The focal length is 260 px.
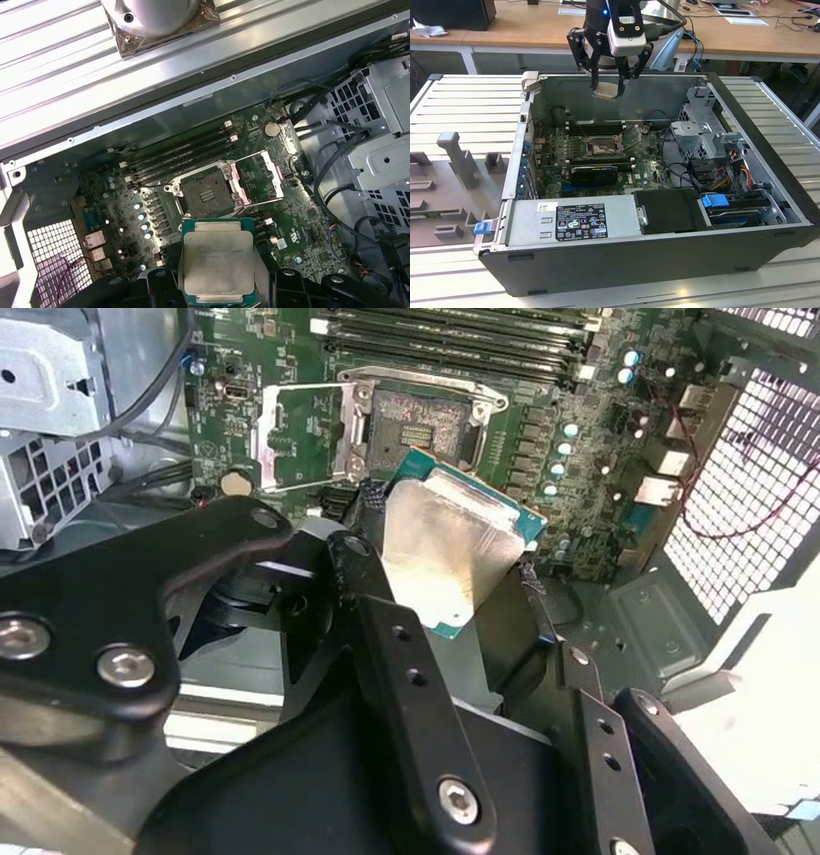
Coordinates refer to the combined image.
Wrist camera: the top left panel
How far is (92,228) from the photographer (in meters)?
0.331

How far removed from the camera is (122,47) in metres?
0.374

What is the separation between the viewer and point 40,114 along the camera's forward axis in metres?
0.375

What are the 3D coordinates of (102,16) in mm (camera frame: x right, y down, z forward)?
(-155, -215, 388)

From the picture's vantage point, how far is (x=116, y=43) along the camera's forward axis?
37.5 centimetres

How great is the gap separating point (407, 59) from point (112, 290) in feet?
1.114

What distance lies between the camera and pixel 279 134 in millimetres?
345

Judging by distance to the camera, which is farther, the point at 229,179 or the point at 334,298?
the point at 229,179

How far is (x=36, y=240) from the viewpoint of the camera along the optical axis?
239 mm

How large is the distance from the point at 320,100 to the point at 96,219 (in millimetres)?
351

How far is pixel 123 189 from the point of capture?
344 mm

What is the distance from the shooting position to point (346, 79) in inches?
11.96

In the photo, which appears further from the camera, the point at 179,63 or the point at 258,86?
the point at 179,63

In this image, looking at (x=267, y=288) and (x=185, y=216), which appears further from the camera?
(x=185, y=216)

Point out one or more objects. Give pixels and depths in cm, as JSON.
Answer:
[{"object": "cover", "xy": [238, 186], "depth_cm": 33.1}]

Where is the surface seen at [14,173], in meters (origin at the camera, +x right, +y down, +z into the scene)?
(-0.151, 0.014, 0.201)

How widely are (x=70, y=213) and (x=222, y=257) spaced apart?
23.3cm

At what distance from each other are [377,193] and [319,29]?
233 millimetres
